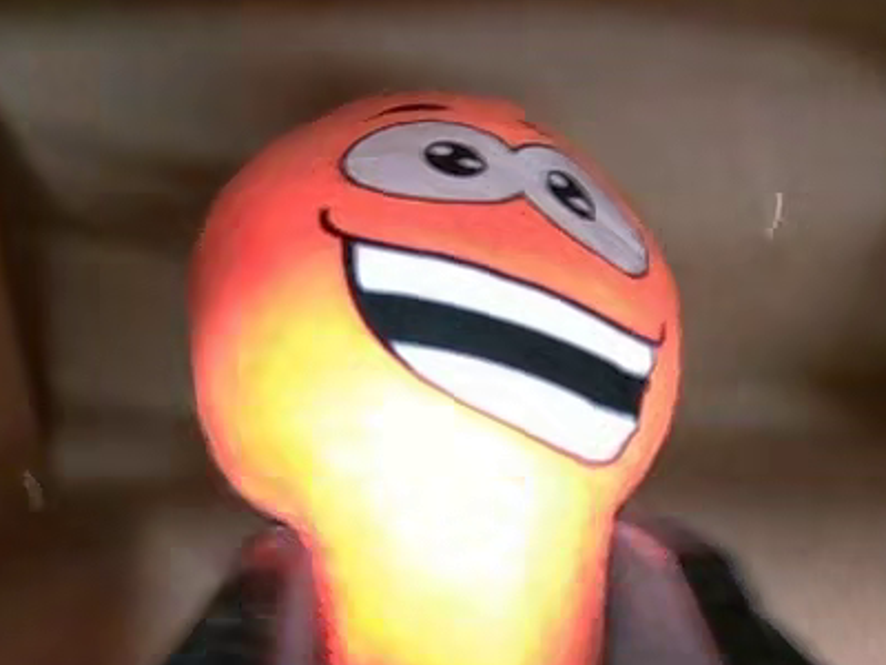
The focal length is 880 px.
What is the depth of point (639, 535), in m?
0.09
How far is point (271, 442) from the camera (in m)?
0.09
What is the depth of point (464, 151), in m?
0.11
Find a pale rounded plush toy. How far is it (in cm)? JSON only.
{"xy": [435, 309], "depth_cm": 8.6}
